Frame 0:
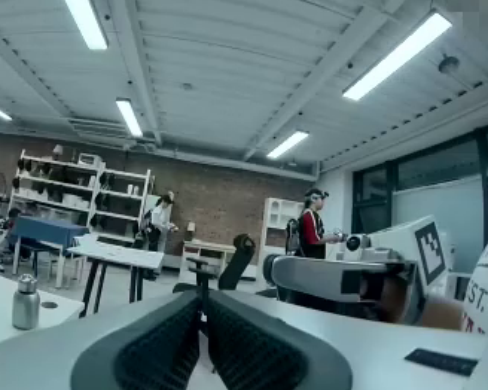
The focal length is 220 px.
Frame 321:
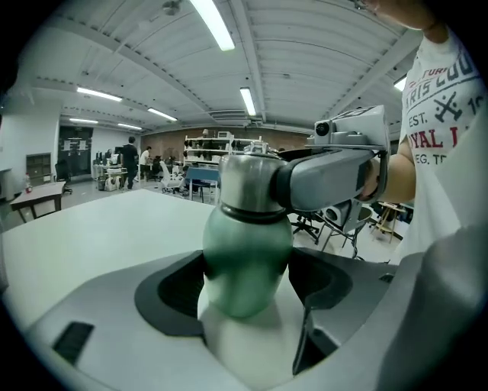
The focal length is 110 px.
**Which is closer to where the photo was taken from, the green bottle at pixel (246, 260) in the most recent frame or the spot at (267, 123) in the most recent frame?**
The green bottle at pixel (246, 260) in the most recent frame.

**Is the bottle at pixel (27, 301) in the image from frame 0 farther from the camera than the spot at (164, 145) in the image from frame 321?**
No.

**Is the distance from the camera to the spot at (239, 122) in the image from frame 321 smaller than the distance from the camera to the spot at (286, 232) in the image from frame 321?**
No.

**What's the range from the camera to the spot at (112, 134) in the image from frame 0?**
4.07 metres.

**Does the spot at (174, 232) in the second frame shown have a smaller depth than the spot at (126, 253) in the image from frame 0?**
Yes.

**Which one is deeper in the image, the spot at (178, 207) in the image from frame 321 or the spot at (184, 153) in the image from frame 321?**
The spot at (184, 153) in the image from frame 321.

